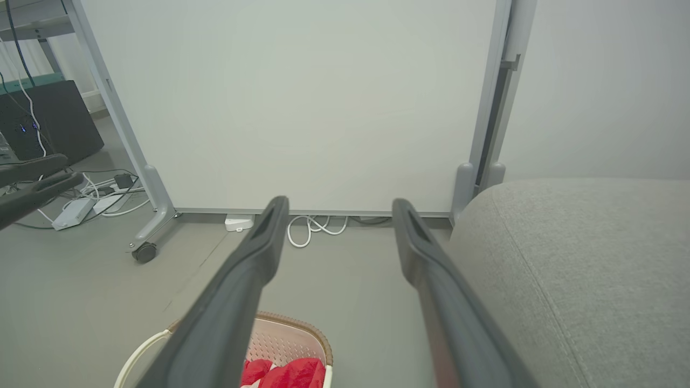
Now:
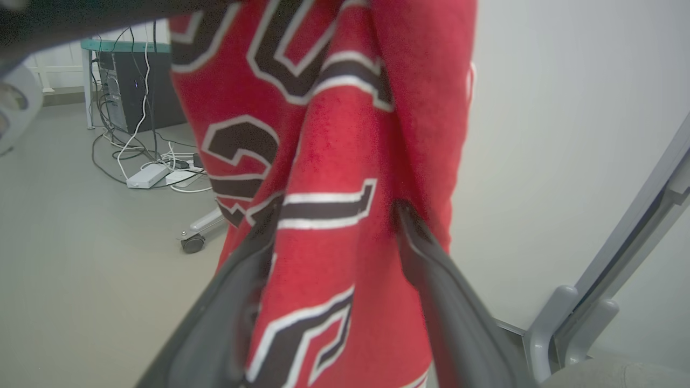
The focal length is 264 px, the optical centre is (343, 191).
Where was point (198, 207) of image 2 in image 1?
[138, 221]
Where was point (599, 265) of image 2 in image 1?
[480, 138]
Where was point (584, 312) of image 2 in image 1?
[483, 180]
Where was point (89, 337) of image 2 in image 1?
[74, 361]
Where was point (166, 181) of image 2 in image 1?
[95, 211]
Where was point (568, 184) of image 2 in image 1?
[434, 80]
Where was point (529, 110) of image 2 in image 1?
[385, 29]
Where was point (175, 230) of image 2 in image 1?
[121, 246]
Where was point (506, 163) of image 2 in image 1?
[384, 79]
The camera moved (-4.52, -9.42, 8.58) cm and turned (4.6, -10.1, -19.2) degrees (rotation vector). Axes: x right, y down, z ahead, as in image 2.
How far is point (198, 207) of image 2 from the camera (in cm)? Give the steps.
Same point in image 1: (138, 221)
Lens distortion: small
Corrected for the turn = (138, 221) rotated by (-4.6, 10.1, 19.2) degrees = (201, 183)
Shift in y = 183 - 207 = -24 px
Pixels from centre = 183 - 191 = -8 px
Depth = (focal length * move down - pixels from centre * move ahead) / shift = (264 * (-9.42) - (-8) * 8.58) / (-24) = (-2486.88 - (-68.64)) / (-24) = -2418.24 / (-24) = 100.8 cm
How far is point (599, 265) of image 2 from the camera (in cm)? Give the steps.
Same point in image 1: (480, 138)
Lens distortion: too large to triangulate
Depth ≈ 50.4 cm
